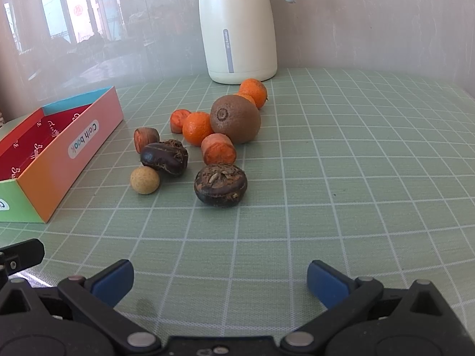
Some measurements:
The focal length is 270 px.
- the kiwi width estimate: 52 millimeters.
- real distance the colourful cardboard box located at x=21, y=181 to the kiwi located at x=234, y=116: 209 millimeters.
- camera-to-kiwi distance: 239 millimeters.
